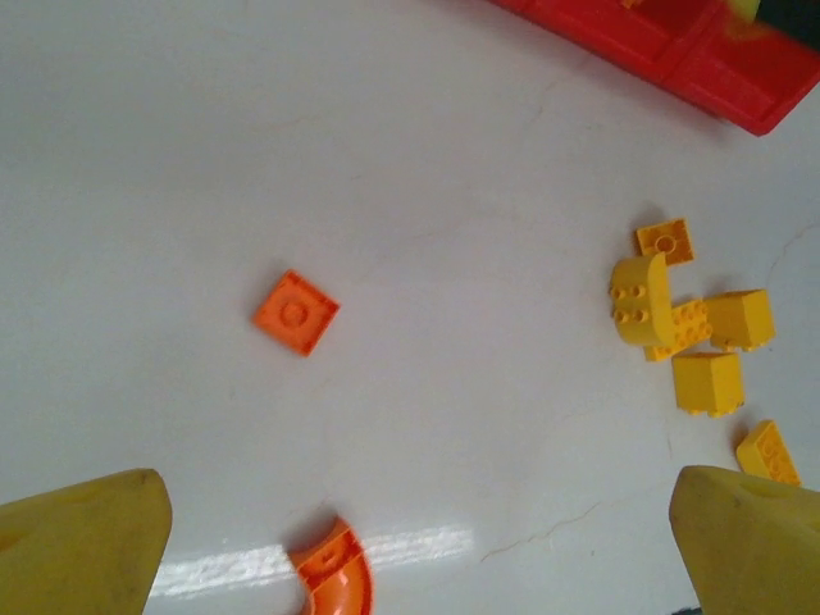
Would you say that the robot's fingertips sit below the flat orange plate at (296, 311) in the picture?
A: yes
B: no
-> A
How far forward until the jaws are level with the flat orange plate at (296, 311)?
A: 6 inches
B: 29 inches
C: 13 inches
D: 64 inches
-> A
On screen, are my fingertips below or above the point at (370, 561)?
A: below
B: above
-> B
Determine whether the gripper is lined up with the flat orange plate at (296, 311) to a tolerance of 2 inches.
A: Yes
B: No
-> B
